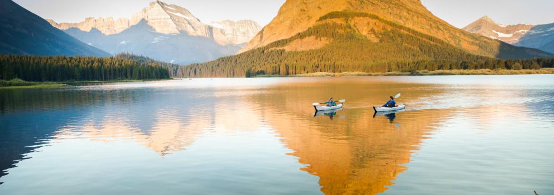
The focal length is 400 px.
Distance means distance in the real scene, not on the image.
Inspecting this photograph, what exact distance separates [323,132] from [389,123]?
1060cm

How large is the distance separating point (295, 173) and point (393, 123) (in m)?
27.1

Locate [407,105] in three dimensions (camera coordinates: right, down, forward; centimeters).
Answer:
(2343, 144, 7206)

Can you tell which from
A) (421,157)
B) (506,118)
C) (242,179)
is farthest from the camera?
(506,118)

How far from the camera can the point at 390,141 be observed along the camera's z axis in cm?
3653

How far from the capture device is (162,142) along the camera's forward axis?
38125 mm

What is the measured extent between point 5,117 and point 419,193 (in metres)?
62.9

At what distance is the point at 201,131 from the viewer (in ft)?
150

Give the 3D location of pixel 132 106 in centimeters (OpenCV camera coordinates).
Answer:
(-2828, 178, 7831)

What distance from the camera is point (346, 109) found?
218ft

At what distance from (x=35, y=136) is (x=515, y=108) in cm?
6770

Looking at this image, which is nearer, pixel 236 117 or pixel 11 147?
pixel 11 147

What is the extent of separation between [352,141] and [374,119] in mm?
17381

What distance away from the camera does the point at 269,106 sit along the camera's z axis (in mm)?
75625

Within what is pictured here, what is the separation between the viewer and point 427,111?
203ft

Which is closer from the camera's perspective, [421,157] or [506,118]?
[421,157]

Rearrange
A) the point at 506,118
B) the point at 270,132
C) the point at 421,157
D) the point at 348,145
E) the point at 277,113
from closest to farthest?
the point at 421,157 → the point at 348,145 → the point at 270,132 → the point at 506,118 → the point at 277,113

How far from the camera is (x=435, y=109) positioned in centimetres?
6475

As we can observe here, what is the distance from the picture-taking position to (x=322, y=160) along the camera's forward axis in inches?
1148

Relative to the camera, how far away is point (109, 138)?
41250 millimetres

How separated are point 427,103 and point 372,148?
45.6 metres

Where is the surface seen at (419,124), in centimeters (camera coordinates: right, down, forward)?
(1715, 323, 4825)

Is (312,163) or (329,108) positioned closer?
(312,163)
